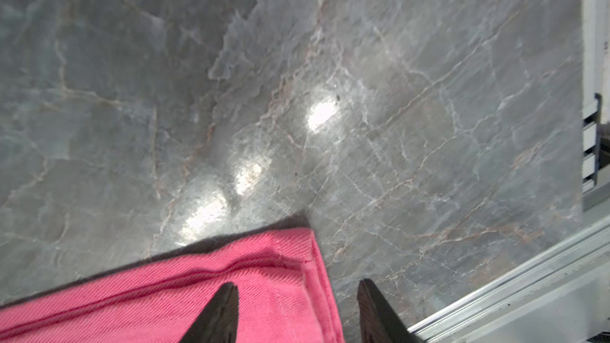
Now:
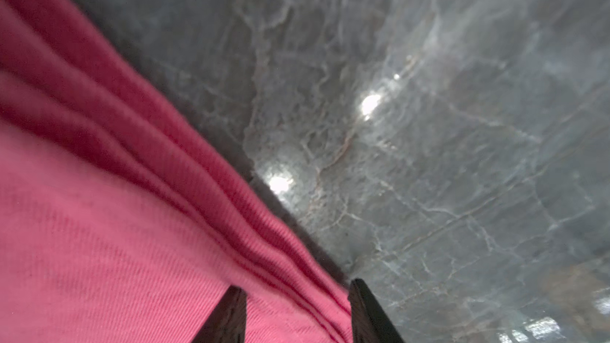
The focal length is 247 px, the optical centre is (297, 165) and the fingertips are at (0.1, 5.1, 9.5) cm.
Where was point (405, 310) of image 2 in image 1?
[381, 211]
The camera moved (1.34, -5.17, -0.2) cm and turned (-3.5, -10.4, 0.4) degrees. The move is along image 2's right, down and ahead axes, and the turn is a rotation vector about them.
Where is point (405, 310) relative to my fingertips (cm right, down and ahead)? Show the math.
In image 1: (381, 211)
Lens distortion: small
Corrected for the turn = (381, 211) rotated by (3.5, 10.4, -0.4) degrees = (434, 198)
Parallax in y = 198 - 310 = -112 px
Pixels from centre = 198 - 165 = 33 px
Depth = (focal length × move down - pixels from centre × move ahead) / parallax = (247 × (-5.17) - 33 × (-0.2)) / (-112) = (-1276.99 - (-6.6)) / (-112) = -1270.39 / (-112) = 11.3 cm
Right of the camera ≈ 4.9 cm
Down from the camera ≈ 6.2 cm
From the fingertips = (right, down, depth) - fingertips = (4.9, 6.2, 11.3) - (0.1, 5.1, 9.5) = (4.8, 1.1, 1.8) cm
Between the fingers? maybe
